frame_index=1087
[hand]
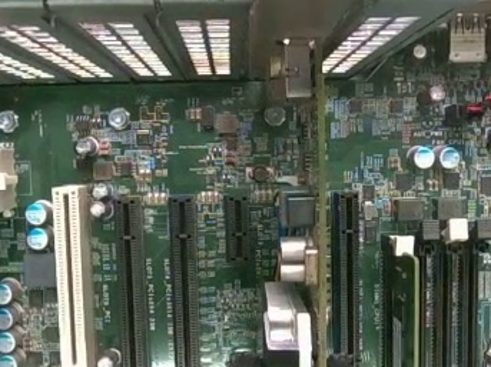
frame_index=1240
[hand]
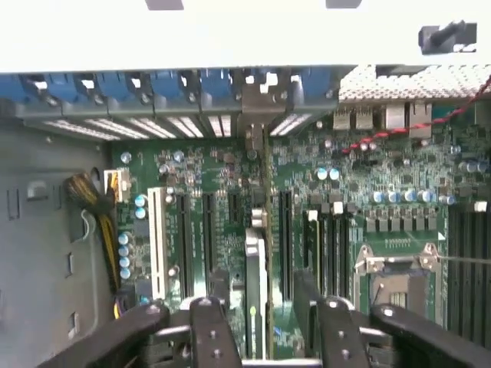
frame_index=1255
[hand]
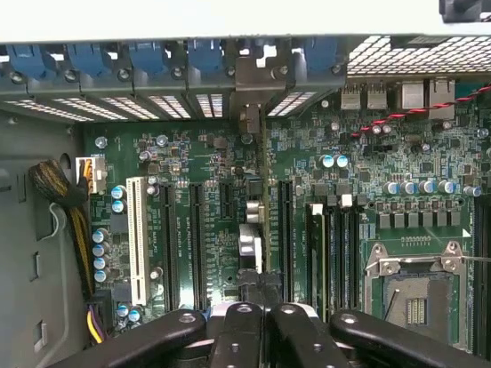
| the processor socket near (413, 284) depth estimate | 25.6 centimetres |
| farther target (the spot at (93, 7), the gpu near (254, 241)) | The gpu near (254, 241) |
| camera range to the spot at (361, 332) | 9.7 centimetres |
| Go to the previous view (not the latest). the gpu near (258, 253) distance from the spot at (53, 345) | 12.6 centimetres |
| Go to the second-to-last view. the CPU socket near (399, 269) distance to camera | 25.1 centimetres |
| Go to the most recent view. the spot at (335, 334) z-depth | 10.0 centimetres |
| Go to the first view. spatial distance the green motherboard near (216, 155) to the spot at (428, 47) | 8.9 centimetres |
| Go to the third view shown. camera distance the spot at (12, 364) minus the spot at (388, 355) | 7.2 centimetres |
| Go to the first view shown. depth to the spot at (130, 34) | 13.1 centimetres |
